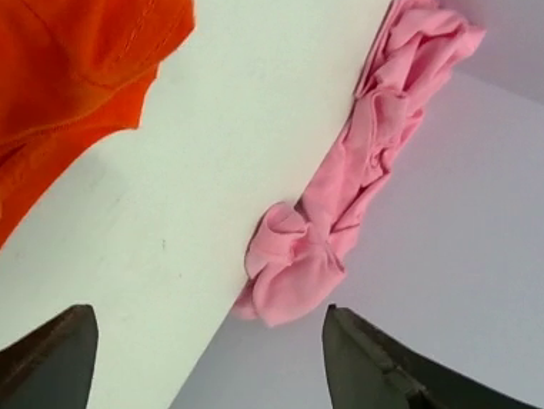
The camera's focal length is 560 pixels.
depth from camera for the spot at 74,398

0.121m.

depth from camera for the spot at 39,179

0.187m.

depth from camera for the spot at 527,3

0.420m.

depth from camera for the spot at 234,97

0.299m.

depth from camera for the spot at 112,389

0.342m.

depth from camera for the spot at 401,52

0.447m.

